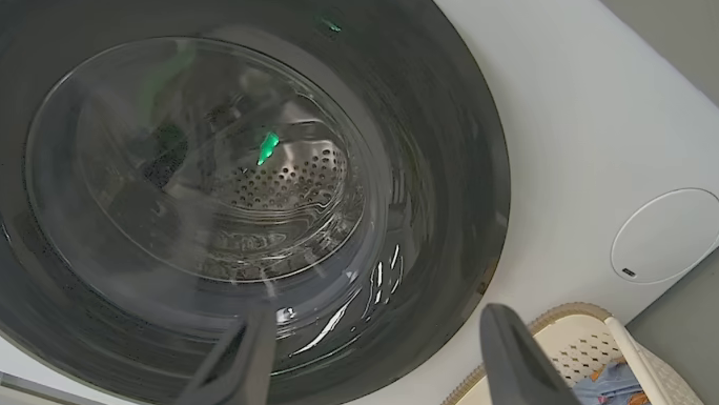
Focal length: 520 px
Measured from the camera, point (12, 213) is 41.2 cm away.
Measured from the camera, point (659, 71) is 38.8 cm away.
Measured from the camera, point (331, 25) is 32.8 cm away.
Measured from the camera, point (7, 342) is 45.9 cm away.
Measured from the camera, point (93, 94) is 38.9 cm away.
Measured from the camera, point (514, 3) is 35.5 cm away.
